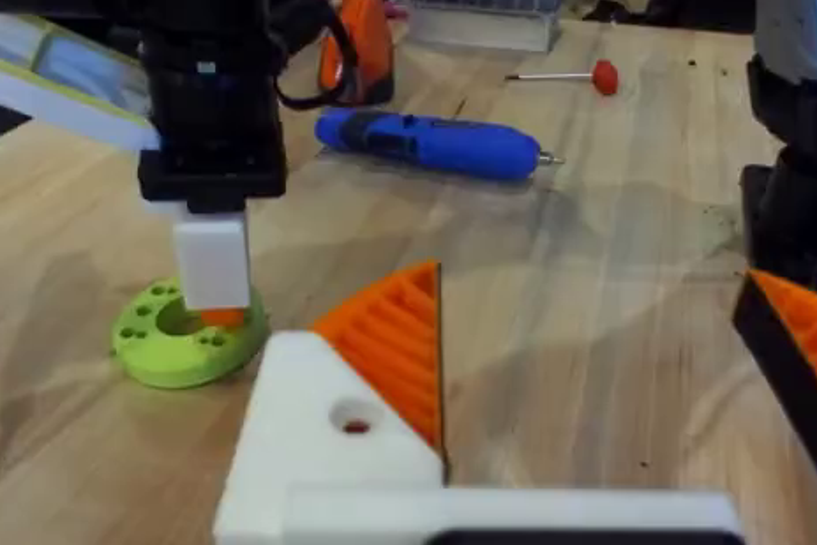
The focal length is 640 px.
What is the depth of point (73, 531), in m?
0.305
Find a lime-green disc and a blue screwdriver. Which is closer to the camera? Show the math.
Lime-green disc: at (177, 353), depth ≈ 37.1 cm
Blue screwdriver: at (486, 150), depth ≈ 53.7 cm
Comparison: 37.1 < 53.7
Closer to the camera: lime-green disc
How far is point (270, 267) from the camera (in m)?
0.467
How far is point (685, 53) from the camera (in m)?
0.810
